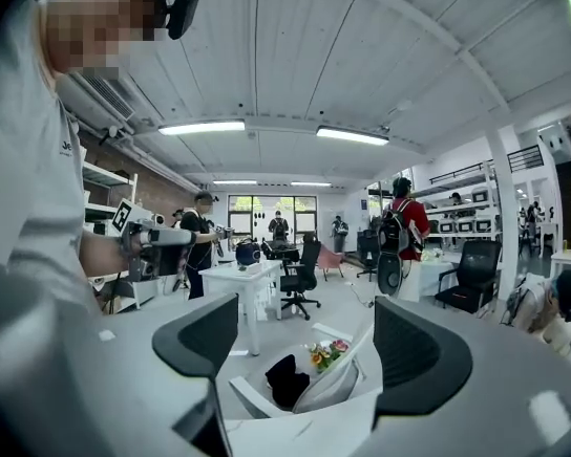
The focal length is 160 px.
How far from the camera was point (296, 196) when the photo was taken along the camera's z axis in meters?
5.162

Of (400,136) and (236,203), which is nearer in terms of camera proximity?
(400,136)

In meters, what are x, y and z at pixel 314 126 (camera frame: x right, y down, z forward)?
(0.432, -1.610, 2.173)

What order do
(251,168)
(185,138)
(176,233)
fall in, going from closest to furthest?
(176,233) → (185,138) → (251,168)

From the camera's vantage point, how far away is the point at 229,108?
1911 mm

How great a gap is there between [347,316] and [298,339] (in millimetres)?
809

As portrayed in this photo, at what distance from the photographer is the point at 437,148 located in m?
2.162

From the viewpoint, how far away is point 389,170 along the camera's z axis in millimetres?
3740

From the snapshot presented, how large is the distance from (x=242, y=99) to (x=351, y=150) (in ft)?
8.045

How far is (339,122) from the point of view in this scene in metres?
2.181

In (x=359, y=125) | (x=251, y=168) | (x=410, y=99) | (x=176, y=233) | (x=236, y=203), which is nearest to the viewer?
(x=176, y=233)

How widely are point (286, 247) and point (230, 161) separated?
2672mm

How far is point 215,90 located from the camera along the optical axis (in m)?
1.542

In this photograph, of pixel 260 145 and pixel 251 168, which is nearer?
pixel 260 145

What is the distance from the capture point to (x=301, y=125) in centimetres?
215.0

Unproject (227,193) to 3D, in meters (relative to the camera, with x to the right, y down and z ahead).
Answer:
(-1.964, -1.161, 5.109)

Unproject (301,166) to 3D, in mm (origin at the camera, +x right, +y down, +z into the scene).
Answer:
(431, -1716, 4117)

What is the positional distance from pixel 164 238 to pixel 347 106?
102.12 inches

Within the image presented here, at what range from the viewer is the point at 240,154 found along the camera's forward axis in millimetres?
3428

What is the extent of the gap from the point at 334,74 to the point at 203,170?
12.579 feet

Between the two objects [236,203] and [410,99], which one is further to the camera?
[236,203]

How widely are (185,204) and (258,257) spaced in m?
4.335

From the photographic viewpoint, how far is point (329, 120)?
7.061 ft
